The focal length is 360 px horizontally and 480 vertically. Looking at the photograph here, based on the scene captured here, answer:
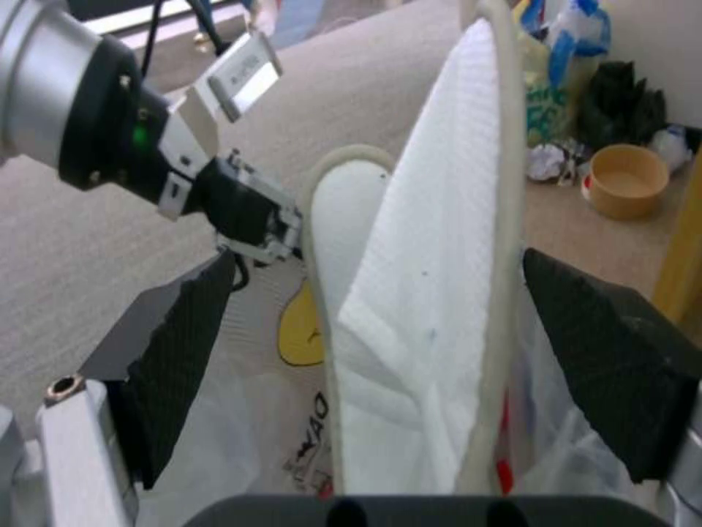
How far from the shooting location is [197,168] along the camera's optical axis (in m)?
0.207

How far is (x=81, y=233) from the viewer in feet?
4.168

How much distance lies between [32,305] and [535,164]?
4.709 feet

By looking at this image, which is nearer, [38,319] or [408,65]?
[38,319]

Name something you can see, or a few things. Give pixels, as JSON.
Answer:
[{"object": "upright white slipper", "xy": [431, 277]}]

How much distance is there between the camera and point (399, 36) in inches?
95.87

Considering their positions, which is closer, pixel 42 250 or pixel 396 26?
pixel 42 250

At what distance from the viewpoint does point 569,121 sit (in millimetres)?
968

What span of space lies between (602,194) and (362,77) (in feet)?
4.435

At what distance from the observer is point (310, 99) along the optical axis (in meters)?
1.747

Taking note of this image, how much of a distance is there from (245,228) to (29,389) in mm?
910

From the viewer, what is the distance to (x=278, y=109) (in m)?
1.721

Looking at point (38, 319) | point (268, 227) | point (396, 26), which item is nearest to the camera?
point (268, 227)

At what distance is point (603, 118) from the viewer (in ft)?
2.880

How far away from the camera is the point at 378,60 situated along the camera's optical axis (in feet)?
6.831

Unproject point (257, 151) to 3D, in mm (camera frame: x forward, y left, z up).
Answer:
(1398, 373, 332)

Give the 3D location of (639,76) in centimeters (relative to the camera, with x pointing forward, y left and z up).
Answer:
(93.0, -75.4, 37.0)

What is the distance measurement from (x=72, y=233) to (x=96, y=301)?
440 millimetres
